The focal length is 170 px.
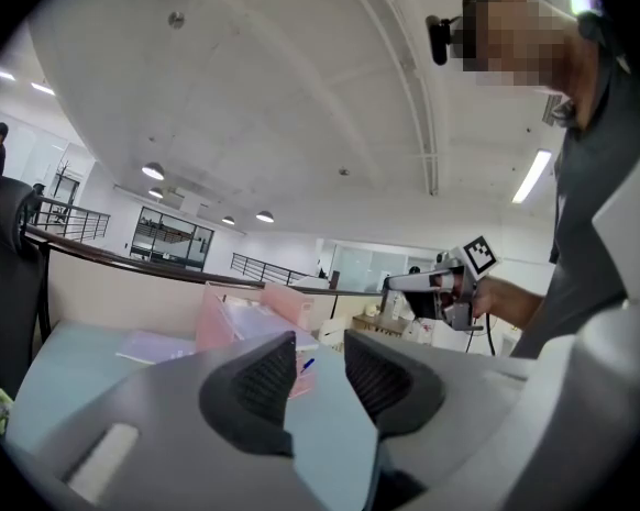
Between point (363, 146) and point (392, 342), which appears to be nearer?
point (392, 342)

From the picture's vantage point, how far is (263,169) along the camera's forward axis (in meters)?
4.066

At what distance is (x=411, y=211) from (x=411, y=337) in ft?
9.750

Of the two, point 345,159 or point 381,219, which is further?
point 381,219

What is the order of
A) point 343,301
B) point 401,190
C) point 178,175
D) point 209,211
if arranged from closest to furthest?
point 343,301 < point 401,190 < point 178,175 < point 209,211

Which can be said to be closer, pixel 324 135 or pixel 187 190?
pixel 324 135

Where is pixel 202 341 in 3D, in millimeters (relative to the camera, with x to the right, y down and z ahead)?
(-364, 271, 418)

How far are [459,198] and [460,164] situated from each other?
39.35 inches

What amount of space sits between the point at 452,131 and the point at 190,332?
3.565 m

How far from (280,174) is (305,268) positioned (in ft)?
9.901

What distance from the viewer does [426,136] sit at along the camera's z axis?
1.957 m

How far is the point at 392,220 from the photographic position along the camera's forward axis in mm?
3843

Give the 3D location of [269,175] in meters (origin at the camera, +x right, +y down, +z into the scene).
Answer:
(-1.417, -2.282, 4.281)

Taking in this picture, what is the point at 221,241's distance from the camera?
240.90 inches

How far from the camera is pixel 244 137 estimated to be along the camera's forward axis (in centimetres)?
293.7

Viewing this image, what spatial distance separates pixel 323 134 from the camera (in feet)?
8.891

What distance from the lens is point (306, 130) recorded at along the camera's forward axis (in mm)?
2662

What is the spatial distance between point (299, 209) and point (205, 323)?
5.178 m

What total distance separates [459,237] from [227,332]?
13.950 feet

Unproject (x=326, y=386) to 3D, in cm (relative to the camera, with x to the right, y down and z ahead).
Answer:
(2.4, 49.1, 52.7)

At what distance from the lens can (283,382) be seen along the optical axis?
7.9 cm

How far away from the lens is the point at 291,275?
5.539 metres

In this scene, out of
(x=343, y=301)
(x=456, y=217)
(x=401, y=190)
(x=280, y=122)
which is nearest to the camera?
(x=343, y=301)
